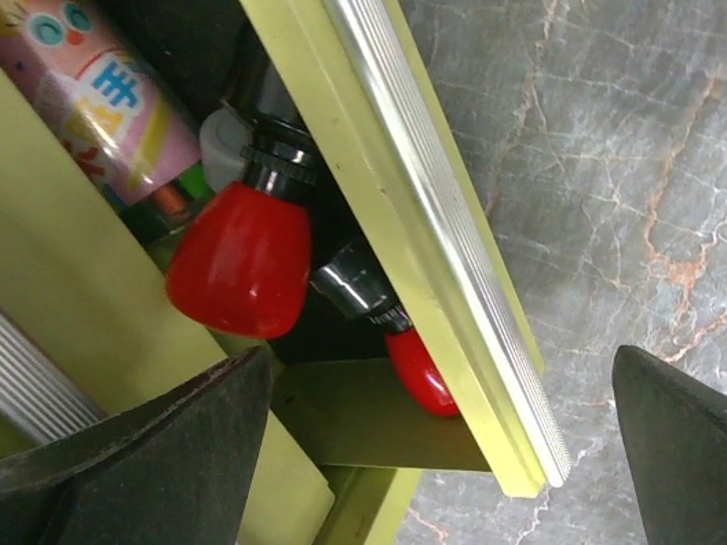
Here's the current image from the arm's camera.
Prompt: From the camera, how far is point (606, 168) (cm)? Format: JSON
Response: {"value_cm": 18.0}

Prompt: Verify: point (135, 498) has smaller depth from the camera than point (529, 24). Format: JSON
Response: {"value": true}

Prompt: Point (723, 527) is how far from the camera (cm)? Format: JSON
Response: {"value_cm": 8.3}

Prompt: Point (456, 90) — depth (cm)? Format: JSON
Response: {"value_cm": 18.7}

